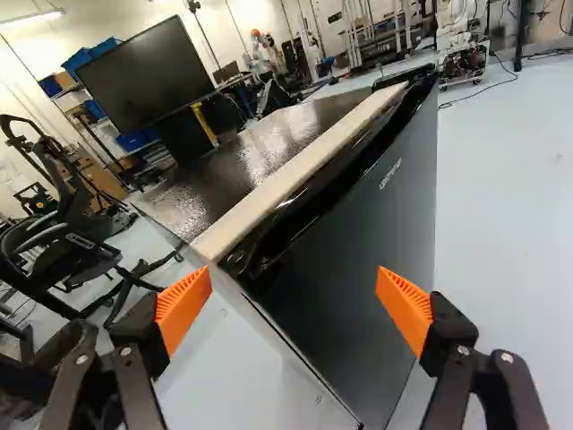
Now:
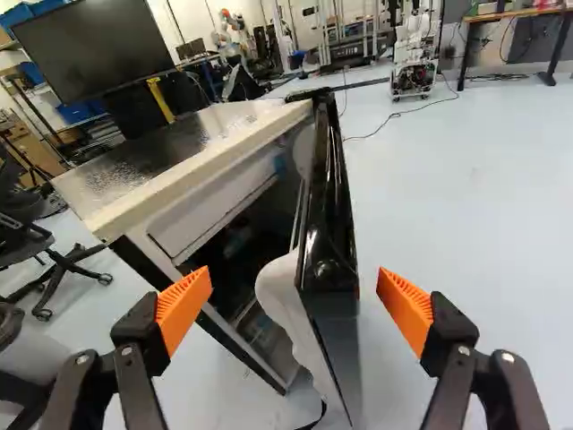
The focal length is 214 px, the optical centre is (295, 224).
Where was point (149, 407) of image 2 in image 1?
on the gripper
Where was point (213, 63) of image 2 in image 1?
[246, 82]
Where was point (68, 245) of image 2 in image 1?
[133, 261]
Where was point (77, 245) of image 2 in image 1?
[141, 260]
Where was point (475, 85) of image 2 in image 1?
[535, 63]
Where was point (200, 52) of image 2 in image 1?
[235, 74]
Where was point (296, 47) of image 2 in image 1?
[323, 55]
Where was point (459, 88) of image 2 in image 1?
[516, 68]
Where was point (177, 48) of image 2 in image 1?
[214, 74]
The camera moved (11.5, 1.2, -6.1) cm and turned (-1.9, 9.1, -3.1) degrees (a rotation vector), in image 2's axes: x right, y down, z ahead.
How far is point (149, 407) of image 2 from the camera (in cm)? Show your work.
In image 1: it moves with the camera, so can't triangulate
Estimated depth ≈ 8.0 cm
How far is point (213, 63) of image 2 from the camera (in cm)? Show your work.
In image 1: (246, 82)
Lens distortion: small
With the camera's turn undone = (246, 82) rotated by (1.9, -9.1, 3.1) degrees = (216, 61)
Disparity in x = 216 − 213 = 3 px, too small to triangulate
Estimated depth ≈ 538.8 cm
